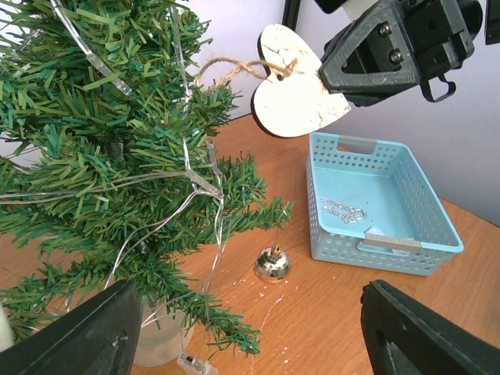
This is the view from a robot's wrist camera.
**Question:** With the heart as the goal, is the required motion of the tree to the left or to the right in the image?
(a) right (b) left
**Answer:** a

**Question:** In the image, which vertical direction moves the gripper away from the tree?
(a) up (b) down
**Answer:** b

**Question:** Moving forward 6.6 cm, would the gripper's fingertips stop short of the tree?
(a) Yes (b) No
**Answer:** a

